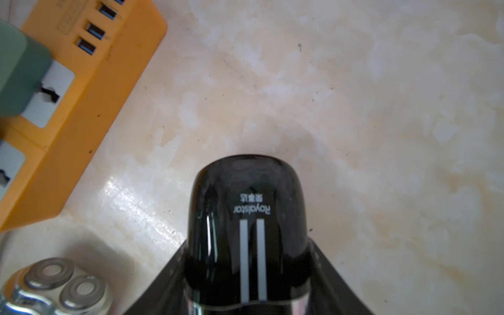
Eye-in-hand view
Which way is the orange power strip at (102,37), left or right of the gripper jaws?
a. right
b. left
b
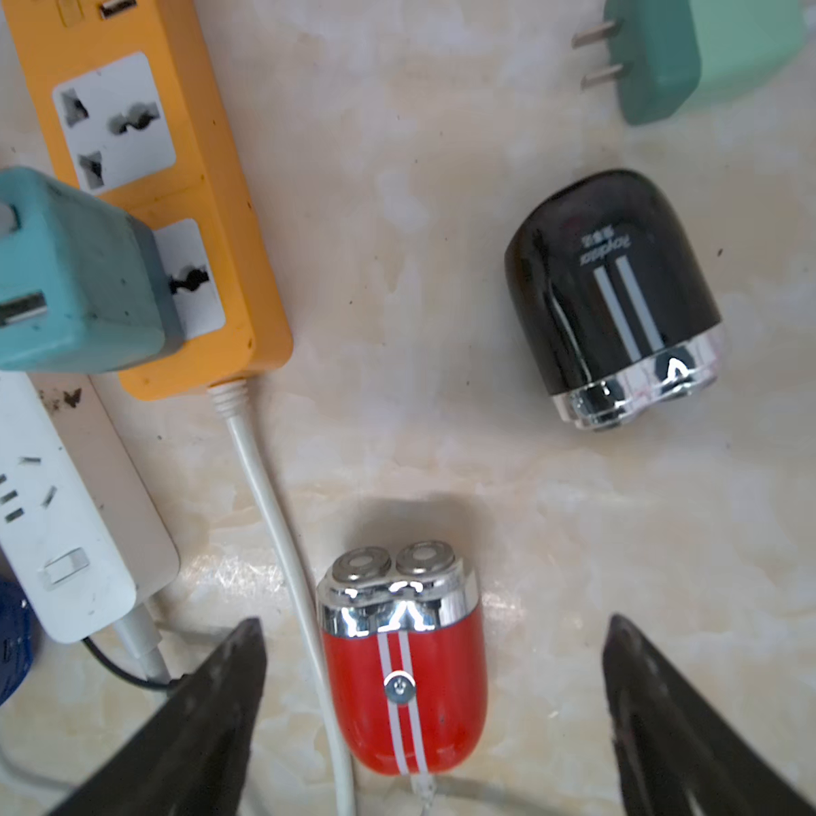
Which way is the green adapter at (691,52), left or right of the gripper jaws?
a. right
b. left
a
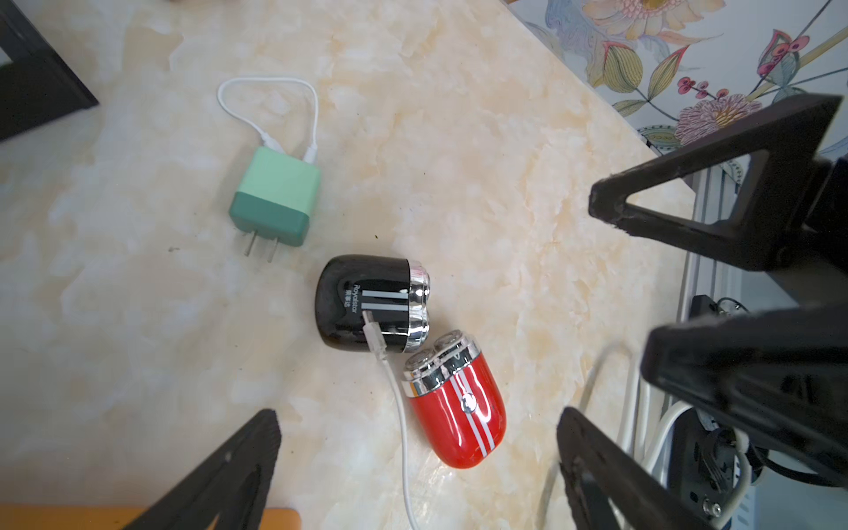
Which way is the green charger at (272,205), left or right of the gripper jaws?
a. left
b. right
a
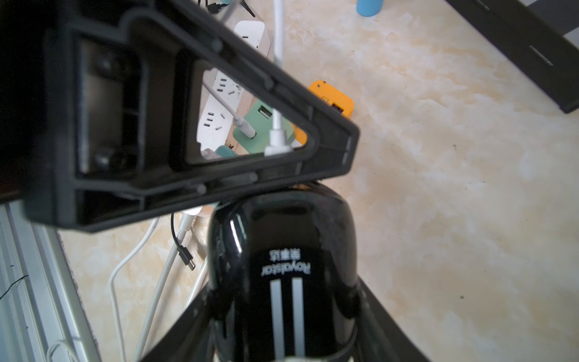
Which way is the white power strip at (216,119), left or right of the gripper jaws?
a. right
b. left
b
